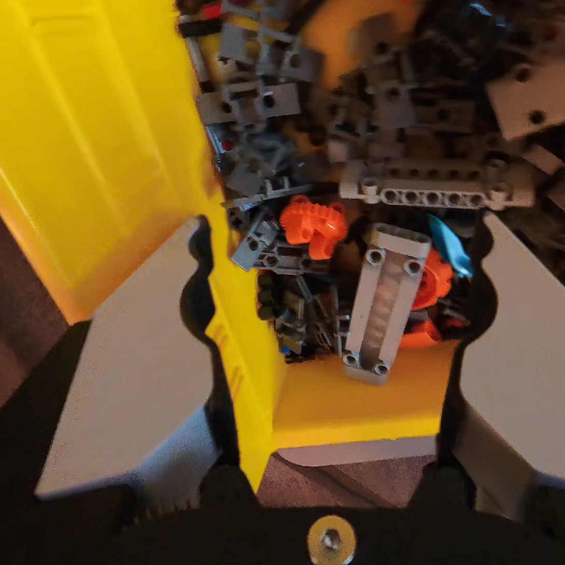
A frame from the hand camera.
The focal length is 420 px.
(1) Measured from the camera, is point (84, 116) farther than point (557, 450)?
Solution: yes
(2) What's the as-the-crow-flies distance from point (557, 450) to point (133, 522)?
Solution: approx. 2.5 inches
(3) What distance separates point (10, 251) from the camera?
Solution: approx. 46.2 inches
